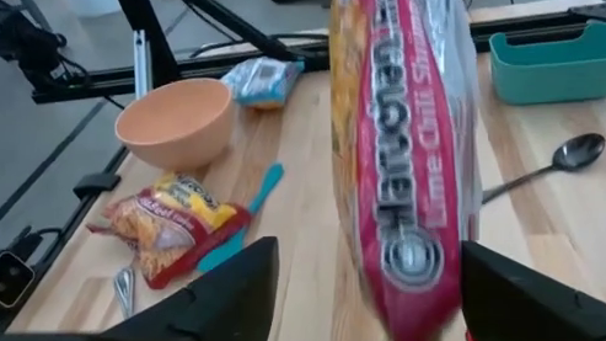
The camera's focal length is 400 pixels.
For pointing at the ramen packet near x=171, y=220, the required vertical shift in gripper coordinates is down.
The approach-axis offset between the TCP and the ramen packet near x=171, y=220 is 258mm.
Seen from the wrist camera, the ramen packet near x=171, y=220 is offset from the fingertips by 167mm left.
